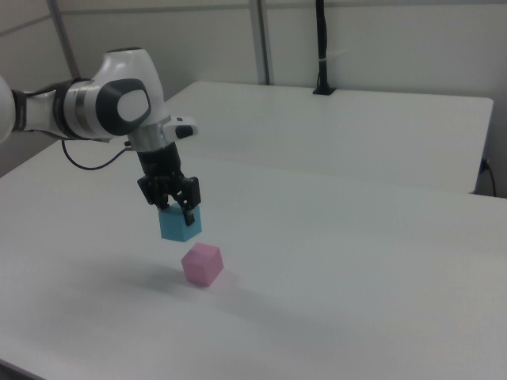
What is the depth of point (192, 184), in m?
0.917
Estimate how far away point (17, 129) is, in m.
0.749
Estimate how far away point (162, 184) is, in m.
0.949
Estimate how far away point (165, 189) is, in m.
0.952
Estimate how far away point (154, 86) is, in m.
0.849
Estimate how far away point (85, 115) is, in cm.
76.7
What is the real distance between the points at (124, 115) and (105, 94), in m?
0.043
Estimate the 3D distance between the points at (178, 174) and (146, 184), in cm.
9.3
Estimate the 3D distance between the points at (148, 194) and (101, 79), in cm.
28.0
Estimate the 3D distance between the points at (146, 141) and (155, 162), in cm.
4.6
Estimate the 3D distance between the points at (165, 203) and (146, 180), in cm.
6.1
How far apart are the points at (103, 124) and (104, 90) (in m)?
0.053
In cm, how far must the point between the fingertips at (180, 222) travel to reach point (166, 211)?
3.6
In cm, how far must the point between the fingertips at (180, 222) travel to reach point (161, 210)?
4.5
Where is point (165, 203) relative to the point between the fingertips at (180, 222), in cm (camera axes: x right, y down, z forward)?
-3.1, -3.9, 0.0
